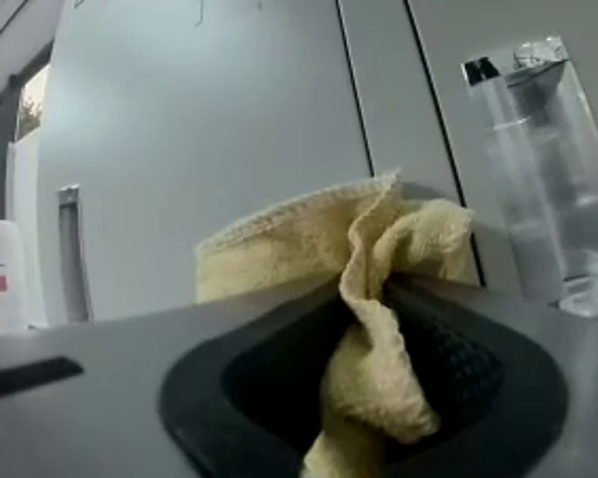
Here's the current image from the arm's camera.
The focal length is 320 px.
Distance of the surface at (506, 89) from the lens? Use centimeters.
9.0 centimeters
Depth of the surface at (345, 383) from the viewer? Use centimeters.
10.8 centimeters
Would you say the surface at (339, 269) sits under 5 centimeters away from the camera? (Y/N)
N
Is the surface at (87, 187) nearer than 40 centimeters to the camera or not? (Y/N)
Y
